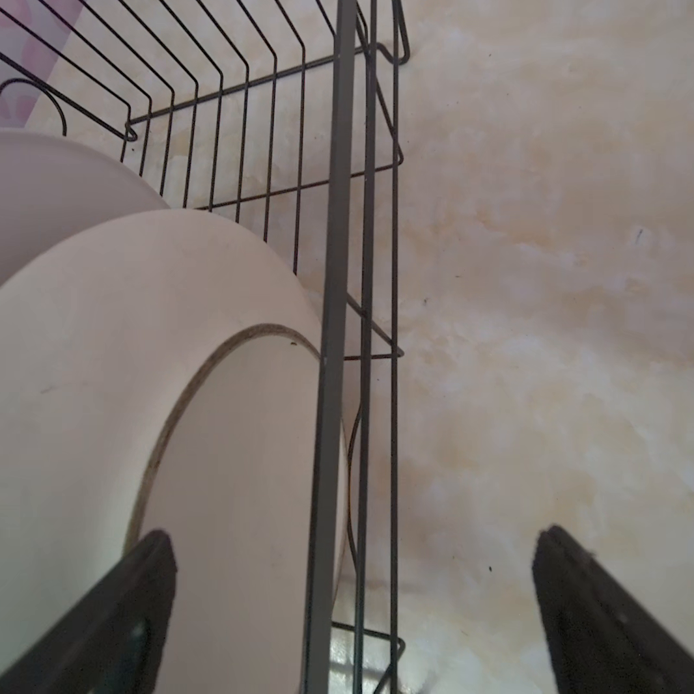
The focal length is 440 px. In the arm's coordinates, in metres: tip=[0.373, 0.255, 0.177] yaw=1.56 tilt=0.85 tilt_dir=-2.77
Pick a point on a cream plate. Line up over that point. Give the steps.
Cream plate: at (33, 419)
Going straight down, the gripper lands at: (464, 492)
Error right in the picture ≈ -0.062 m
Error up in the picture ≈ 0.026 m
Picture right, in the arm's axes = (cos(yaw), sin(yaw)) = (cos(1.56), sin(1.56)) = (0.011, 1.000)
Picture up, in the arm's axes = (-sin(yaw), cos(yaw)) = (-1.000, 0.011)
Move = error right · picture right + error up · picture up = -0.062 · (0.011, 1.000) + 0.026 · (-1.000, 0.011) = (-0.027, -0.062) m
New position = tip + move = (0.373, 0.255) + (-0.027, -0.062) = (0.346, 0.193) m
Distance to move = √((-0.027)² + (-0.062)²) = 0.068 m
Lined up before the move (within 0.02 m)? 0.068 ≥ 0.02, so no
